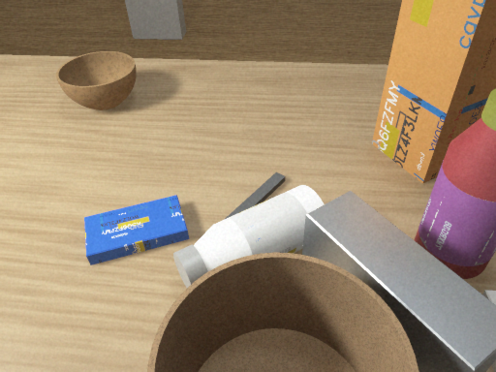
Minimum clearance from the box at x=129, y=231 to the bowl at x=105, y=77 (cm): 15.5
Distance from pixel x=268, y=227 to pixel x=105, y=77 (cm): 32.3
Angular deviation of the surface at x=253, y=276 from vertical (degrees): 0
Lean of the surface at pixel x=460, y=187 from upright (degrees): 1
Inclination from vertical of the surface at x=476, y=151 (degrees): 26
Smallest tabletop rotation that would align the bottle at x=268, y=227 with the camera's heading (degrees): 61
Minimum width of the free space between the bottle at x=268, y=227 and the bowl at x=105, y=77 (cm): 22.0
